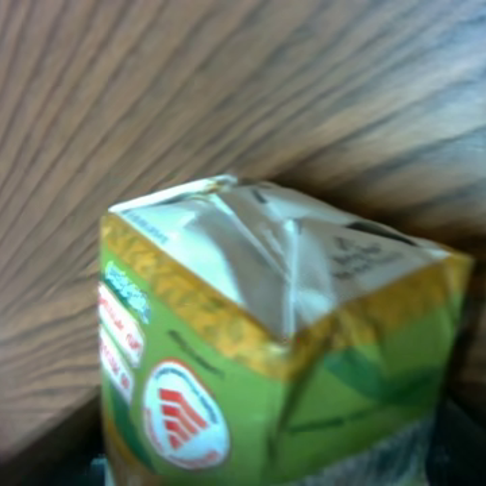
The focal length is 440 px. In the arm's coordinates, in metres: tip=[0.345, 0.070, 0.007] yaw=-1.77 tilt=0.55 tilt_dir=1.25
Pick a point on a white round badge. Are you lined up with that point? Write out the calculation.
White round badge: pixel (186, 429)
Spot straight below the gripper: (322, 350)
Gap right in the image ≈ 0.003 m
Gap up in the image ≈ 0.018 m (measured parallel to the ground, though from here the point appears below the landing spot)
Image right, in the arm's axes = (cos(yaw), sin(yaw)) = (cos(-1.77), sin(-1.77)) = (-0.198, -0.980)
Image up, in the arm's axes = (-sin(yaw), cos(yaw)) = (0.980, -0.198)
Move = gap right × image right + gap up × image up = 0.003 × (-0.198, -0.980) + 0.018 × (0.980, -0.198) = (0.017, -0.007) m
New position = tip + move = (0.345, 0.070) + (0.017, -0.007) = (0.362, 0.063) m
Length of the move = √(0.017² + (-0.007)²) = 0.018 m
Lined up (within 0.02 m)? 0.018 < 0.02, so yes
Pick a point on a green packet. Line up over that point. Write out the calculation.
Green packet: pixel (278, 308)
Spot straight below the gripper: (322, 350)
Gap right in the image ≈ 0.013 m (measured parallel to the ground, though from here the point appears left of the landing spot)
Gap up in the image ≈ 0.036 m
Image right, in the arm's axes = (cos(yaw), sin(yaw)) = (cos(-1.77), sin(-1.77)) = (-0.198, -0.980)
Image up, in the arm's axes = (-sin(yaw), cos(yaw)) = (0.980, -0.198)
Move = gap right × image right + gap up × image up = 0.013 × (-0.198, -0.980) + 0.036 × (0.980, -0.198) = (0.033, -0.020) m
New position = tip + move = (0.345, 0.070) + (0.033, -0.020) = (0.378, 0.050) m
Length of the move = √(0.033² + (-0.020)²) = 0.039 m
Lined up already (within 0.02 m)? 0.039 ≥ 0.02, so no
